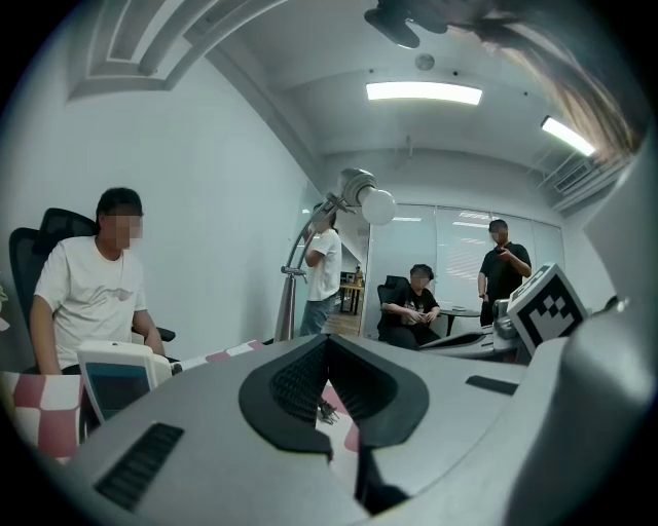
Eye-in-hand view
What distance is there between pixel 395,134 and pixel 419,184 (metres)?
Answer:
I get 0.98 m.
For pixel 344,303 and pixel 470,258, whose distance to the camera is larger?
Answer:
It's pixel 344,303.
What's the depth to pixel 395,134 (metres)?
Answer:
It's roughly 2.09 m from the lens.
Camera-to-pixel 454,280 range (metres)?
Answer:
About 2.07 m from the camera.
What's the camera depth reading for pixel 419,184 (metres)?
Answer:
2.36 m.
